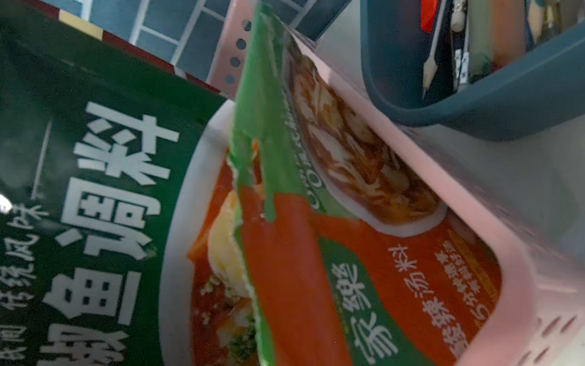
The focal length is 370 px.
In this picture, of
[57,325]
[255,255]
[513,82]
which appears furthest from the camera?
[57,325]

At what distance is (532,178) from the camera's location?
150mm

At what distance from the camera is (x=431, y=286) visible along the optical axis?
106 mm

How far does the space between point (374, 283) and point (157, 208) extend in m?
0.091

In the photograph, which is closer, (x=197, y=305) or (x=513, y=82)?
(x=513, y=82)

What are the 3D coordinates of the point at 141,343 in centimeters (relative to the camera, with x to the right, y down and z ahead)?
(-5.2, 5.5, 14.9)

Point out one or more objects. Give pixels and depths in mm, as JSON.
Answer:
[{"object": "green-and-orange packet", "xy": [360, 294], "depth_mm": 94}]

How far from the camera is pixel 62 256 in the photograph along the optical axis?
0.490ft

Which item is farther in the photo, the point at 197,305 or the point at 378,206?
the point at 197,305

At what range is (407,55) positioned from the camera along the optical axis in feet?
0.571

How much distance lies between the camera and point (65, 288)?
0.485ft

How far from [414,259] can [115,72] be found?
119 mm

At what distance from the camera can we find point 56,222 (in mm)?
150

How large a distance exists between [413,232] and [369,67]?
77 mm

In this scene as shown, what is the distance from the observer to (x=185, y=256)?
157mm

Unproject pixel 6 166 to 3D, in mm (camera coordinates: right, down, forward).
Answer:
(-86, -3, 145)

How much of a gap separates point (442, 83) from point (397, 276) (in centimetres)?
10.5

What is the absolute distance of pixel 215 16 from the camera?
1.436 ft
